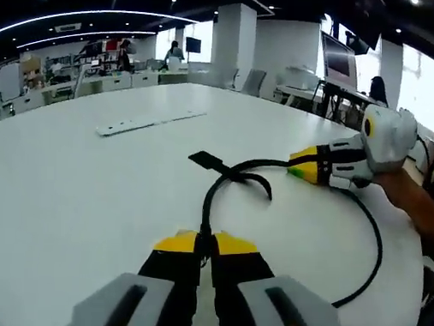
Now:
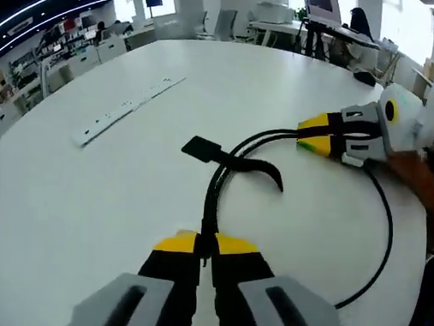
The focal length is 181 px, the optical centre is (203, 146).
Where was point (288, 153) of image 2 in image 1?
[280, 177]
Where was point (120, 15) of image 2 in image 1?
[159, 52]
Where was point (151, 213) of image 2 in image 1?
[148, 192]
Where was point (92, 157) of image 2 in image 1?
[108, 145]
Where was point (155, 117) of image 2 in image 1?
[172, 133]
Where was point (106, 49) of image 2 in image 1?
[140, 79]
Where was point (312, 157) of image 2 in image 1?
[302, 183]
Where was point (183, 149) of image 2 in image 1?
[190, 157]
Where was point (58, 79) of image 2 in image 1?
[88, 90]
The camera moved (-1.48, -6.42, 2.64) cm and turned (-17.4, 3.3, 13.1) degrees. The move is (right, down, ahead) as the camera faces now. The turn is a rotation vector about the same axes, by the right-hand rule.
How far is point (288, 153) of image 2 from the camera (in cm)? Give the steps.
Match in image 1: (280, 177)
Lens distortion: too large to triangulate
Depth by eye: about 22.0 cm
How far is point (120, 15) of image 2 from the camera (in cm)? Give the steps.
Match in image 1: (159, 52)
Lens distortion: too large to triangulate
Depth by eye: about 420.6 cm
